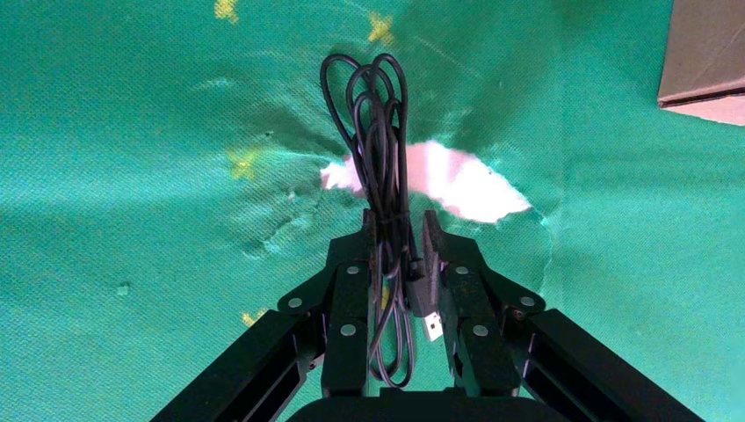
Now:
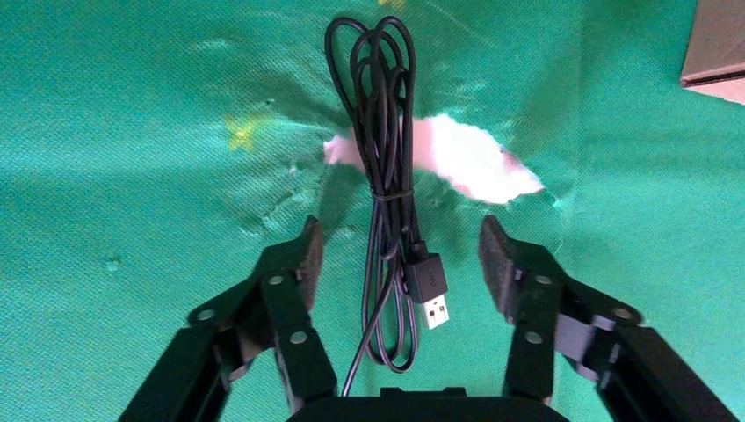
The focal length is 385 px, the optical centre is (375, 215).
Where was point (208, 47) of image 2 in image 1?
[212, 85]
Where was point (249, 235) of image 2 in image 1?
[251, 258]
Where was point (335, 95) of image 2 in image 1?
[330, 125]
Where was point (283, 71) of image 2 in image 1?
[281, 105]
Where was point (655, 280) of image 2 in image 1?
[645, 292]
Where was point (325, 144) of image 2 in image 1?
[321, 171]
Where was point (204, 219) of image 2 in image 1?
[208, 244]
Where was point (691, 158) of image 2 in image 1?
[673, 174]
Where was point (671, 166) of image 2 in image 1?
[654, 182]
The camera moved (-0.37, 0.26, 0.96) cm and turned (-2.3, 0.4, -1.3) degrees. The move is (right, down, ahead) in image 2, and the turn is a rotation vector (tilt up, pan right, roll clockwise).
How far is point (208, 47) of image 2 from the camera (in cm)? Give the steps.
In image 1: (212, 85)
Lens distortion: small
With the camera's turn undone = (212, 85) rotated by (2.3, -0.4, 1.3) degrees = (210, 63)
Parallax in y = 63 - 47 = 16 px
Pixels from centre = 63 - 215 = -152 px
Depth = (focal length * move down - pixels from centre * move ahead) / parallax = (385 * 0.26 - (-152) * 0.96) / 16 = (100.1 - (-145.92)) / 16 = 246.02 / 16 = 15.4 cm
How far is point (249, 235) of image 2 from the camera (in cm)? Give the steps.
In image 1: (251, 258)
Lens distortion: small
With the camera's turn undone = (251, 258) rotated by (2.3, -0.4, 1.3) degrees = (248, 240)
Parallax in y = 240 - 235 = 5 px, too small to triangulate
Estimated depth: about 16.3 cm
